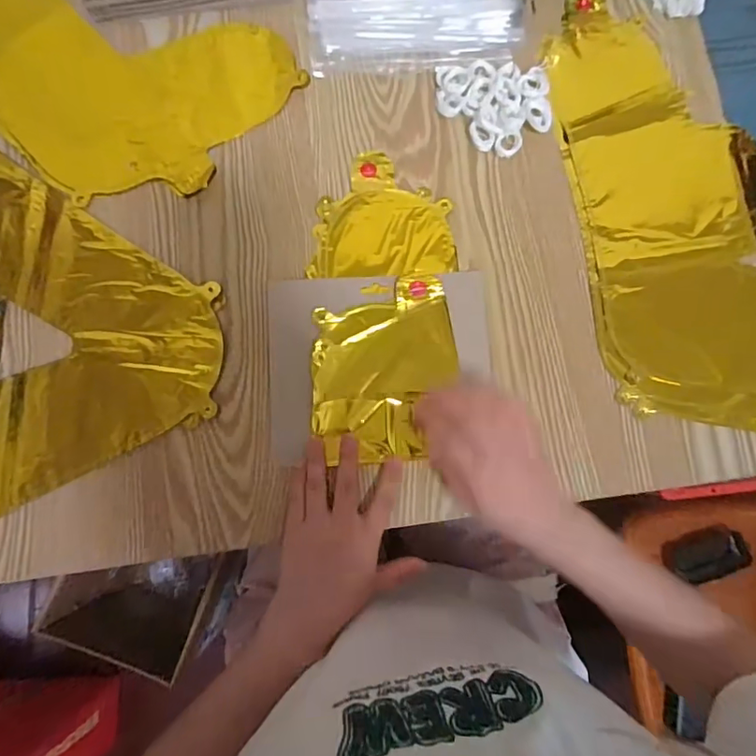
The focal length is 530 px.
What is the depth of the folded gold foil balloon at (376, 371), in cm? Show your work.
Opposite edges: (401, 278), (401, 459)
True size ~ 15.6 cm
Size in the image = 459 - 278 = 181 px
Depth = focal length * true size / size in the image = 530 * 15.6 / 181 = 45.7 cm
